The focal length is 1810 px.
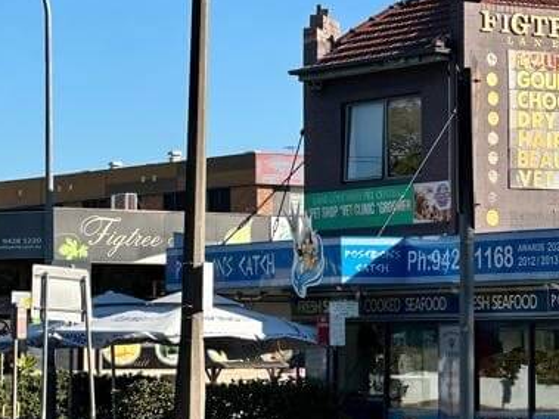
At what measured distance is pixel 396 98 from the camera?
106 ft

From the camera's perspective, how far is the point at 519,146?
3126cm

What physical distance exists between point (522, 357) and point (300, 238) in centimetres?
379

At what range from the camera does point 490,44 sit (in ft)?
103

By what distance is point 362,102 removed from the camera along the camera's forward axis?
32.9 metres

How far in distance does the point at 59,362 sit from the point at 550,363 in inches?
563

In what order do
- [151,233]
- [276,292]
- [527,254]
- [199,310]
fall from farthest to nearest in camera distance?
[151,233]
[276,292]
[527,254]
[199,310]

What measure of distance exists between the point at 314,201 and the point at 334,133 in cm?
131

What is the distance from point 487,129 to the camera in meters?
31.2

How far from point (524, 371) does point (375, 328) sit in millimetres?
3675

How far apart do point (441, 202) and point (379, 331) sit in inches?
106

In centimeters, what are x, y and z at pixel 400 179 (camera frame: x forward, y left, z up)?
(3184, -213, 53)

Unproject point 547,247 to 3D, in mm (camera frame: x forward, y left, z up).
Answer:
(25019, -3707, -519)

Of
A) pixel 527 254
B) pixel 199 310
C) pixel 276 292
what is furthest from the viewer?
pixel 276 292

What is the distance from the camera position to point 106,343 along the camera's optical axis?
26.4 metres

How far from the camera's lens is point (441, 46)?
45.6 feet

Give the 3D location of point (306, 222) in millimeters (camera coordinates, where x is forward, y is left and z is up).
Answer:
(27895, -409, -192)

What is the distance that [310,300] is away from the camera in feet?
101

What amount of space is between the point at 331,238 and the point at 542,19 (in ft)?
23.1

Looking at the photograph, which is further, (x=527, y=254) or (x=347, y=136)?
(x=347, y=136)

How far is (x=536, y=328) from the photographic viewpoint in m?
26.5

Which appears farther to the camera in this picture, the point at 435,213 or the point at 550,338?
the point at 435,213
